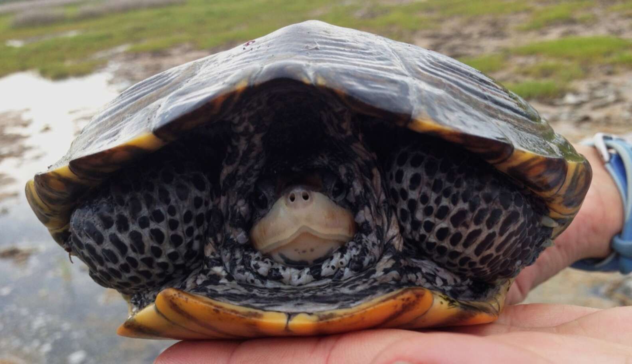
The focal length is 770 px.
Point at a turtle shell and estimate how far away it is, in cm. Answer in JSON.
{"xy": [344, 78], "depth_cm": 15.6}
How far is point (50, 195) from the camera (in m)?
0.177
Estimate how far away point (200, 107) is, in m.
0.155
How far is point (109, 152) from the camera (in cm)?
16.3
